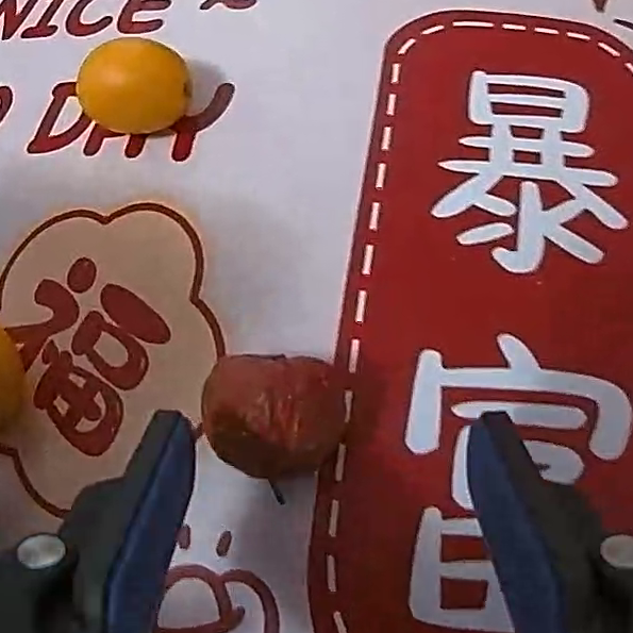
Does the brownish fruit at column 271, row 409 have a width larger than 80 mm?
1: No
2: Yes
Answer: 1
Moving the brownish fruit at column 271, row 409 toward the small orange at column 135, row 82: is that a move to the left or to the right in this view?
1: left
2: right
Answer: 1
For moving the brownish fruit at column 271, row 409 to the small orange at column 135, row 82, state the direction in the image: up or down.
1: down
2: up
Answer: 2
